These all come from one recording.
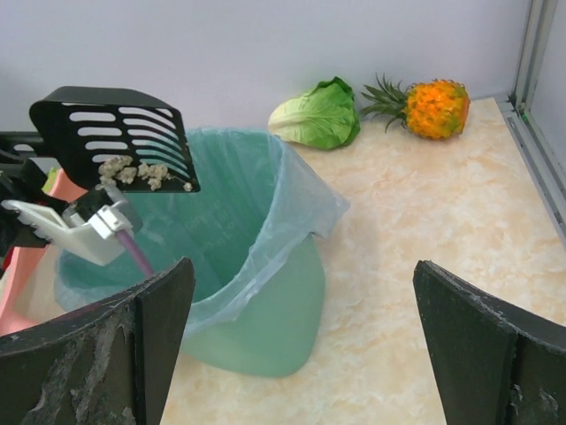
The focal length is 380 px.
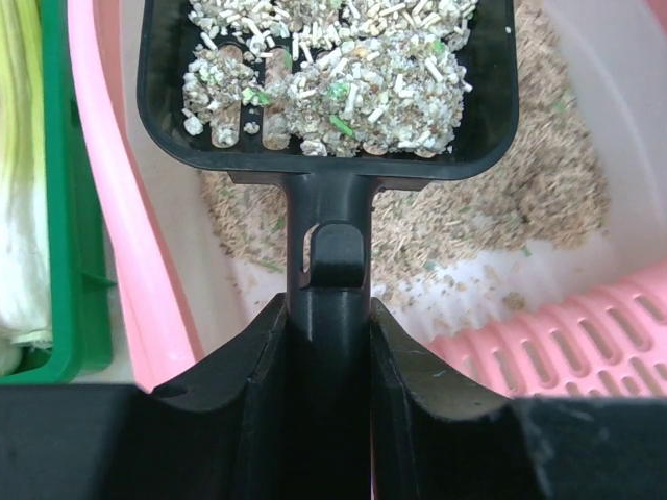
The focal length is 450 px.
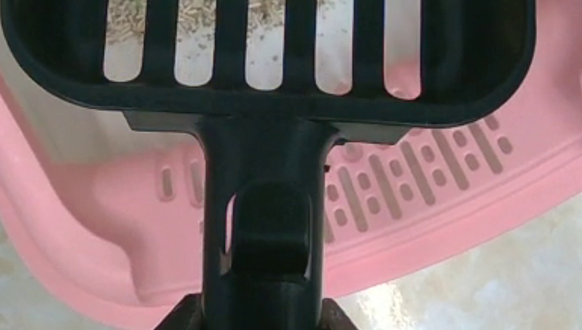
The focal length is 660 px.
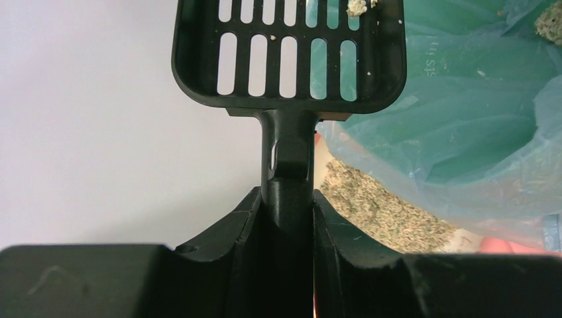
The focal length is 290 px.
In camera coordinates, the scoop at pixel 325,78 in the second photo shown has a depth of 123mm.
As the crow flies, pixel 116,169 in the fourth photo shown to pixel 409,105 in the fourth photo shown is 533mm.
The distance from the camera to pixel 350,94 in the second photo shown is 120mm.
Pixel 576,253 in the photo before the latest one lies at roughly 331mm from the camera.
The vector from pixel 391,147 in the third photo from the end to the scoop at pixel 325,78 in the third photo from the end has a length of 26mm.
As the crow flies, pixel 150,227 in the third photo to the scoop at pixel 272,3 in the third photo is 139mm.
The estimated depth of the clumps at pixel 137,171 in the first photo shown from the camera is 337mm.
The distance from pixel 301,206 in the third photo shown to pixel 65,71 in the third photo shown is 52mm.
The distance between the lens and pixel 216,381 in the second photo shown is 80mm.
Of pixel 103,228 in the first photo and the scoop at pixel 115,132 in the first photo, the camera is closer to pixel 103,228 in the first photo.
